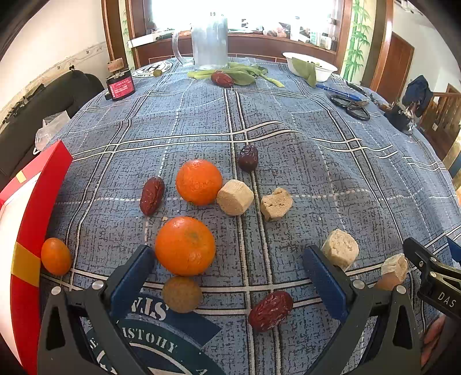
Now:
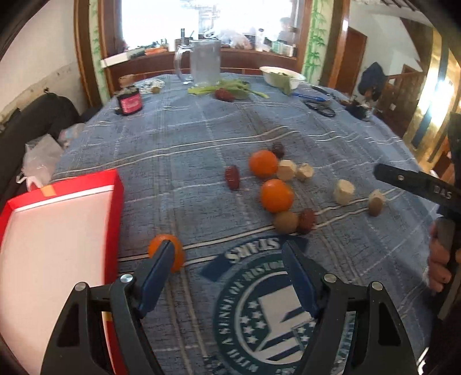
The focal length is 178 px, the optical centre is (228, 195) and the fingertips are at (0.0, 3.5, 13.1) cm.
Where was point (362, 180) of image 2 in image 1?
[383, 229]
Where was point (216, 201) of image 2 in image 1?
[120, 226]
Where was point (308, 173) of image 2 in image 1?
[277, 209]
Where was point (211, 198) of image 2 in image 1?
[117, 220]
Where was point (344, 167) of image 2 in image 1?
[360, 202]
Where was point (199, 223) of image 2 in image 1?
[97, 250]
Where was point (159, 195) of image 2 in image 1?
[83, 202]
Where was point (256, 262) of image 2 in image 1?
[131, 324]
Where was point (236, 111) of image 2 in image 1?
[220, 98]
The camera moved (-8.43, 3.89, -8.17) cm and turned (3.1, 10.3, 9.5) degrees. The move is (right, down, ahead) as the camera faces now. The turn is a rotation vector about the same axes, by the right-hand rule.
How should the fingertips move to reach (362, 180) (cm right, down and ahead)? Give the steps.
Match in image 1: (383, 229)
Lens distortion: too large to triangulate
Estimated depth ≈ 21.6 cm
Right of the camera ≈ 20.5 cm
Down from the camera ≈ -2.3 cm
From the fingertips = (right, down, depth) - fingertips = (20.5, -2.3, 21.6) - (0.0, 3.5, 13.1) = (20.5, -5.8, 8.5) cm
Between the fingers? no
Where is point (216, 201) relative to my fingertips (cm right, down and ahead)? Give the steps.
Match in image 1: (120, 226)
Lens distortion: too large to triangulate
Estimated depth ≈ 18.3 cm
Right of the camera = (x - centre x) * depth / focal length = (216 - 228) * 18.3 / 178 = -1.2 cm
Down from the camera = (y - centre y) * depth / focal length = (201 - 195) * 18.3 / 178 = 0.6 cm
From the fingertips = (right, down, depth) - fingertips = (-1.2, 0.6, 18.3) - (0.0, 3.5, 13.1) = (-1.2, -2.9, 5.2) cm
Between the fingers? no
